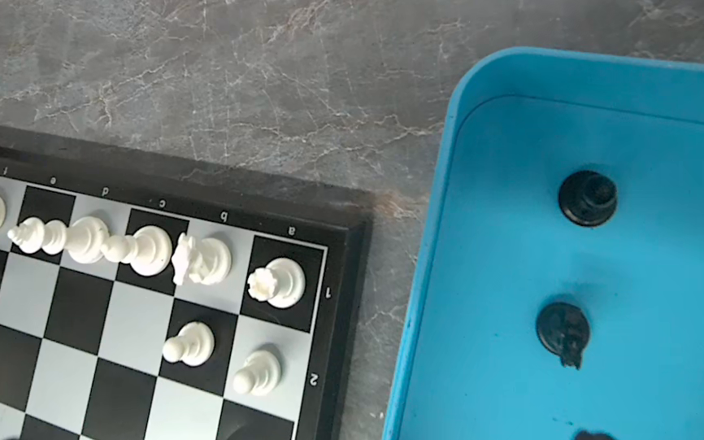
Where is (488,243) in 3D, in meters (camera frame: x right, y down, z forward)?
(0.052, 0.007, 0.222)

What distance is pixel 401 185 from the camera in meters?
0.235

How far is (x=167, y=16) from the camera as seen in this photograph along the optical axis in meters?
0.267

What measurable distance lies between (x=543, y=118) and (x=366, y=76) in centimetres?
7.5

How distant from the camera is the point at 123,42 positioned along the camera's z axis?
0.272 meters

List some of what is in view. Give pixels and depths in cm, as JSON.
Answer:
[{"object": "blue tray", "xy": [470, 258], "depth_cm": 22.3}]

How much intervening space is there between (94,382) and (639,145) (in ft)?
0.790

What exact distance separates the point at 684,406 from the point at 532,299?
57 millimetres

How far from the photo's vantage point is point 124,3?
0.897 feet

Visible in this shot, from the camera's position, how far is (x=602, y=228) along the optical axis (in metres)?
0.215

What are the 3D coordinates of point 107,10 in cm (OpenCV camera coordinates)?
(-13.3, -10.6, 27.6)

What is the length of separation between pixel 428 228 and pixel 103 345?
157 mm

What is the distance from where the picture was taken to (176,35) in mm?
265

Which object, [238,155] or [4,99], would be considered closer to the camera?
[238,155]

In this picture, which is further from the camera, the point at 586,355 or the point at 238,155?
the point at 238,155

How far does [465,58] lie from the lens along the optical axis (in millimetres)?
233

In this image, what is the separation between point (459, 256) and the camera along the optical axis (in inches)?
8.83

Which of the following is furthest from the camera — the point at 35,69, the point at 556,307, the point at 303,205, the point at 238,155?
the point at 35,69
